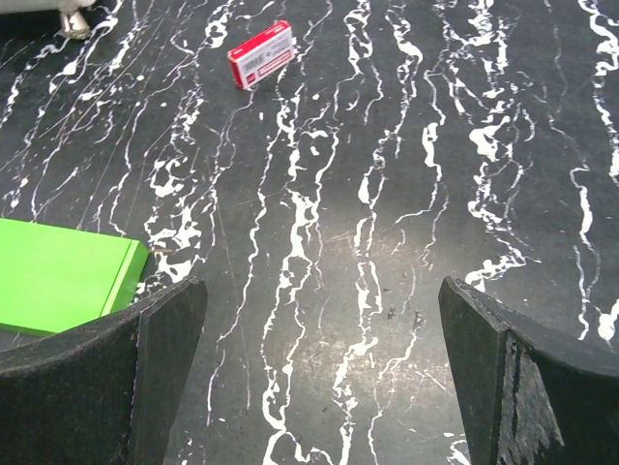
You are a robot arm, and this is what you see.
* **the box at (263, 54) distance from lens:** 42.5 centimeters
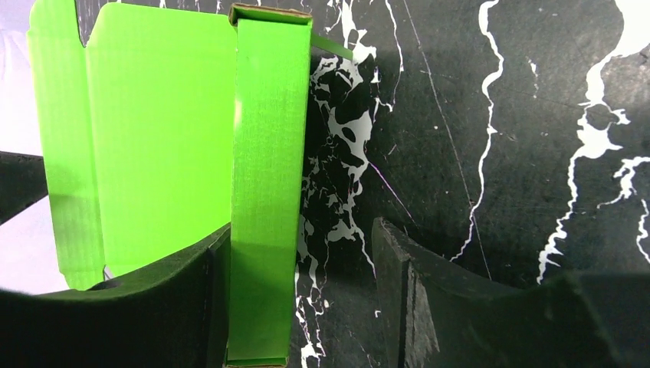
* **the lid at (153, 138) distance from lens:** 15.3 centimeters
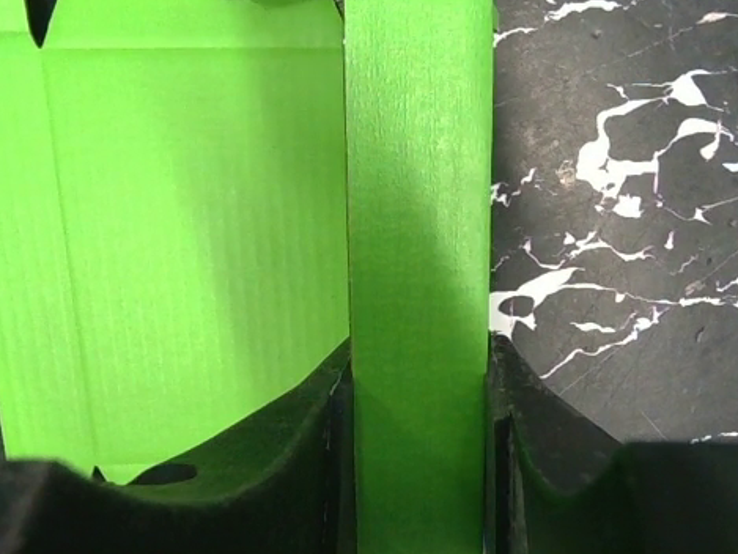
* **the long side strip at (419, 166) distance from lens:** 10.6 centimeters
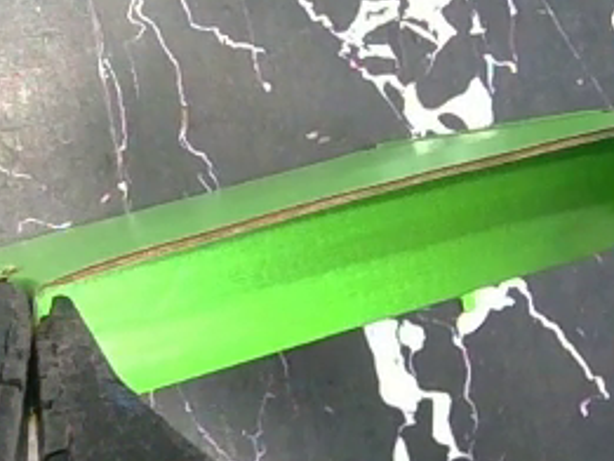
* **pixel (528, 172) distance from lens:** 19.1 centimeters
